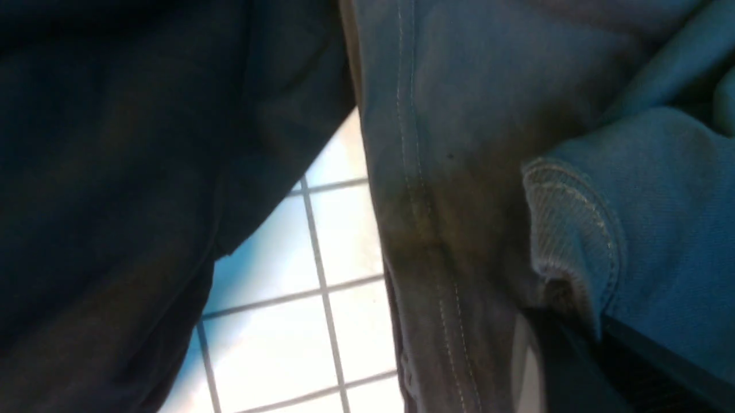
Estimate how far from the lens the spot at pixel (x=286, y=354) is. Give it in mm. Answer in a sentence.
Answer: Along the camera's viewing axis, the spot at pixel (x=286, y=354) is 202 millimetres out.
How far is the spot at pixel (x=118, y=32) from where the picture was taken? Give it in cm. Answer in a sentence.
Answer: The spot at pixel (x=118, y=32) is at a depth of 13.8 centimetres.
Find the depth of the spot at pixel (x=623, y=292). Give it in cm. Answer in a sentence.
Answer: The spot at pixel (x=623, y=292) is at a depth of 13.4 centimetres.
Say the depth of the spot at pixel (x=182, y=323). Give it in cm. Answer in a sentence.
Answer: The range from the camera to the spot at pixel (x=182, y=323) is 15.0 centimetres.
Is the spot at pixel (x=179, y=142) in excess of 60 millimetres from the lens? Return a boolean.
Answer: True
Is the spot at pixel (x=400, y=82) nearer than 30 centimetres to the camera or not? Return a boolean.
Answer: True
